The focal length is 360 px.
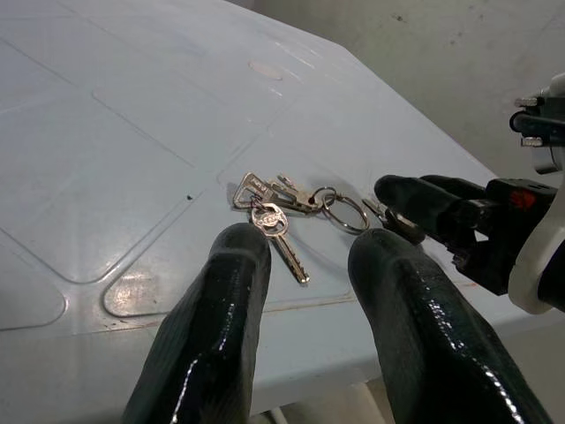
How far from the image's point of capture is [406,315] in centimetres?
6.7

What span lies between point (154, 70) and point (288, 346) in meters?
0.278

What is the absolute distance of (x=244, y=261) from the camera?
3.01 inches

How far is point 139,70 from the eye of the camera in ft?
1.014

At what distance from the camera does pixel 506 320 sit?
24.1 cm

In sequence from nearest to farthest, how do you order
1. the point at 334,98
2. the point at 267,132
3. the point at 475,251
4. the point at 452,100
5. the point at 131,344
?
the point at 131,344 < the point at 475,251 < the point at 267,132 < the point at 334,98 < the point at 452,100

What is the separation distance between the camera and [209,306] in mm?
64

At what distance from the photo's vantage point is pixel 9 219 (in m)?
0.147

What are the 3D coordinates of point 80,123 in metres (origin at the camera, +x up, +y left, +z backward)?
(0.054, 0.126, -0.216)

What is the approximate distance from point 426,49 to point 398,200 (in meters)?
0.851

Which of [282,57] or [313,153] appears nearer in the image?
[313,153]

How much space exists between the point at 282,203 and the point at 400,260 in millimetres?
162

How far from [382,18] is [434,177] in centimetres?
96.6

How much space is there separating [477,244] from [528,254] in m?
0.031

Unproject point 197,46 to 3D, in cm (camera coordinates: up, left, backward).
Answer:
(19.9, 11.0, -43.0)

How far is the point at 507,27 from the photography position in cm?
82.4

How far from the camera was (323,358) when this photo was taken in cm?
16.1

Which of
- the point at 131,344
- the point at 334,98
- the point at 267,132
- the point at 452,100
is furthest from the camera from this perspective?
the point at 452,100

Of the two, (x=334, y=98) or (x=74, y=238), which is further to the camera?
(x=334, y=98)

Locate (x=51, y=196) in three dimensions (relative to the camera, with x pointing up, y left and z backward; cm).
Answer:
(0.7, 11.0, -16.5)

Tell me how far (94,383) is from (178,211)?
0.096m

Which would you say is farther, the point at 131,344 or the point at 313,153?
the point at 313,153

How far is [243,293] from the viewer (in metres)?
0.067
